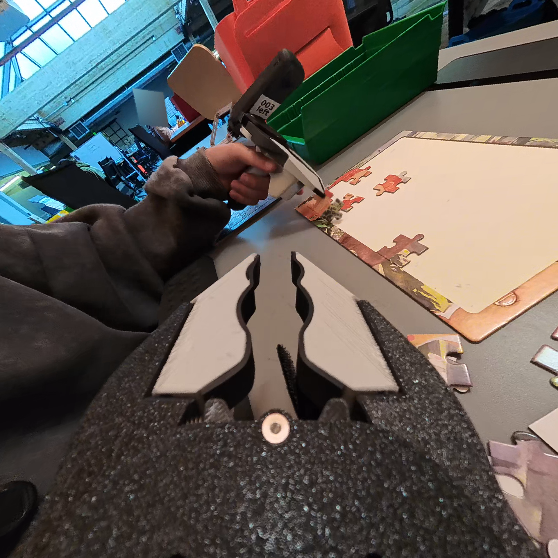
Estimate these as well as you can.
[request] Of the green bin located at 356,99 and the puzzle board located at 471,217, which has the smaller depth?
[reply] The puzzle board, I think.
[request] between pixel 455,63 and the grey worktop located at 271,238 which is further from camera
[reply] The farther one is pixel 455,63.
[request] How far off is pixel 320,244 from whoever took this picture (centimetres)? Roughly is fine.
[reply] Roughly 30 centimetres from the viewpoint.
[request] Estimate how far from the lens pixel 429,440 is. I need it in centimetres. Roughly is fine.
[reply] Somewhere near 5 centimetres.
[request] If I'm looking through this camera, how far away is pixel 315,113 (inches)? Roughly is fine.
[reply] About 15 inches.
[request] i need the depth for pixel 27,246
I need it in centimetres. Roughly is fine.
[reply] About 29 centimetres from the camera.
